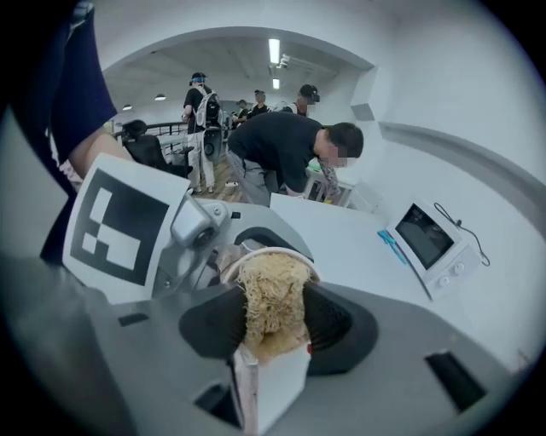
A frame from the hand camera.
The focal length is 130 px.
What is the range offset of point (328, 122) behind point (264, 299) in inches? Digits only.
85.7
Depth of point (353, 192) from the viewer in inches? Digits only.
45.8
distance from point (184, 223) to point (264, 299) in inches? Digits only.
2.9
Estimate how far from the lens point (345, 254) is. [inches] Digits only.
16.0
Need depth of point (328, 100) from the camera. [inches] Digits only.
89.6
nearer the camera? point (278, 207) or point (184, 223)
point (184, 223)
